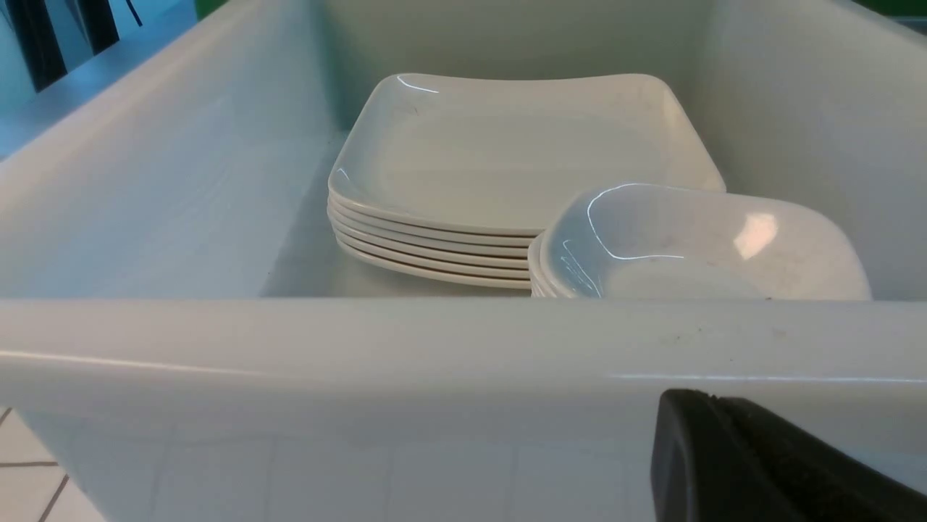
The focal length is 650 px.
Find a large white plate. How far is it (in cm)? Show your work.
Pixel: (471, 156)
Opposite edges: (340, 154), (708, 155)
Size in pixels = √((708 − 340)² + (155 − 154)²) = 368 px
Real size ≈ 23.9 cm
Distance from the camera = focal length × real size ÷ size in pixels = 650 × 23.9 ÷ 368 = 42.2 cm
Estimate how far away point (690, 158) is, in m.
0.42
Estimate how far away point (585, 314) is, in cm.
14.1
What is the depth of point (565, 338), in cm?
13.6
